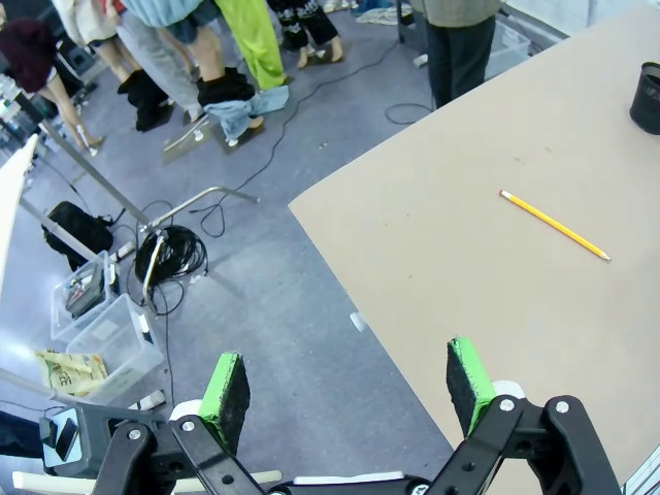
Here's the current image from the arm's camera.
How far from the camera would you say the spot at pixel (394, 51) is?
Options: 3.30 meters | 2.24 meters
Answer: 2.24 meters
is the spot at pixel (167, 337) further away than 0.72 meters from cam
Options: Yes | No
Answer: Yes
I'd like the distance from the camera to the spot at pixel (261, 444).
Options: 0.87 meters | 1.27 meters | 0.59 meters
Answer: 1.27 meters
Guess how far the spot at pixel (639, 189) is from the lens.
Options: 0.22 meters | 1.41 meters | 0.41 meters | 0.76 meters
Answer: 0.41 meters
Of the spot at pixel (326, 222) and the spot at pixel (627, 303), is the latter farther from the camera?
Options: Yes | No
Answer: No
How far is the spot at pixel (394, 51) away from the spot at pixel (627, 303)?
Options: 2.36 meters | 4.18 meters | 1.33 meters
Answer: 2.36 meters
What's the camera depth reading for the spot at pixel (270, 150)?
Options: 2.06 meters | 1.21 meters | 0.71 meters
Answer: 2.06 meters
